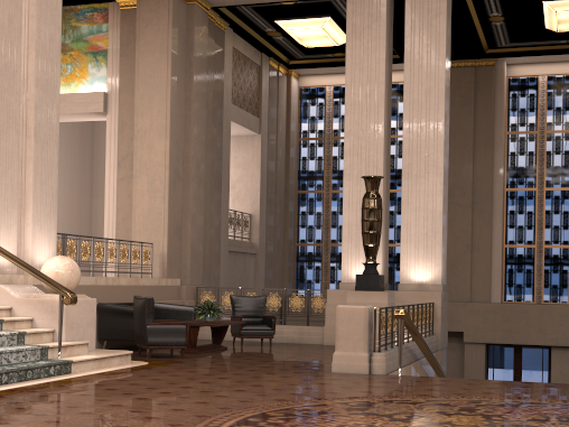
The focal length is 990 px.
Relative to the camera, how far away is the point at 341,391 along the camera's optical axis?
9.72m

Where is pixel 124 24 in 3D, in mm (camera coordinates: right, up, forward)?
(-3035, 3583, 18797)

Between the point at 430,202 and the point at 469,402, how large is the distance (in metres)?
8.08

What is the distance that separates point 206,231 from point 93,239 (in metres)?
4.45

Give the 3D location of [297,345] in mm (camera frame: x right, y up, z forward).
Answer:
(215, -2241, 16661)

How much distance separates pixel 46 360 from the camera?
35.0 ft

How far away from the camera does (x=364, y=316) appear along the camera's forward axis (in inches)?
464

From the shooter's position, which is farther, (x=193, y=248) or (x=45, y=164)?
(x=193, y=248)

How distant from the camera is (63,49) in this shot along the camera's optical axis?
19.2 metres

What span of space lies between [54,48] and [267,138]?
1014 centimetres

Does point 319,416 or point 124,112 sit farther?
point 124,112

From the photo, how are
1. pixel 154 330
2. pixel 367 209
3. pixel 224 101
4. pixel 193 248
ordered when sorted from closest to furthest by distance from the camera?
pixel 154 330 → pixel 367 209 → pixel 193 248 → pixel 224 101

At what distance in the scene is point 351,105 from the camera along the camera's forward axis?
17.5 metres

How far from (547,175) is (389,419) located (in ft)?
55.3

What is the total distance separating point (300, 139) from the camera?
83.2 ft

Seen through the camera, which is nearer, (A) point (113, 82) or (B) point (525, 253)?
(A) point (113, 82)

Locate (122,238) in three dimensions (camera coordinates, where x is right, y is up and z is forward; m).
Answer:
(-3.06, -0.47, 18.49)

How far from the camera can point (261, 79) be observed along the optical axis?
2302 cm

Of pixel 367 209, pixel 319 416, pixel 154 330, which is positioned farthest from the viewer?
pixel 367 209

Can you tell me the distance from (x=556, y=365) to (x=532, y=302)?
5.60 feet

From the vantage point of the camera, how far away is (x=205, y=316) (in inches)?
577

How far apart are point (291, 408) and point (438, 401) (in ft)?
5.20

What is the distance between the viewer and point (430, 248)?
55.5 feet
